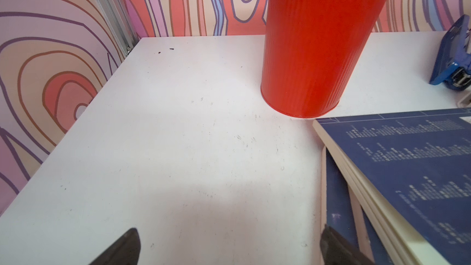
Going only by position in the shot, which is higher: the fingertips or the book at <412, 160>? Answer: the book at <412, 160>
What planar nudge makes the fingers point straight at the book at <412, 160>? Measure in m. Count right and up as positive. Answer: (0.14, 0.01)
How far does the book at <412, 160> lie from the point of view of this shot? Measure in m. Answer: 0.14
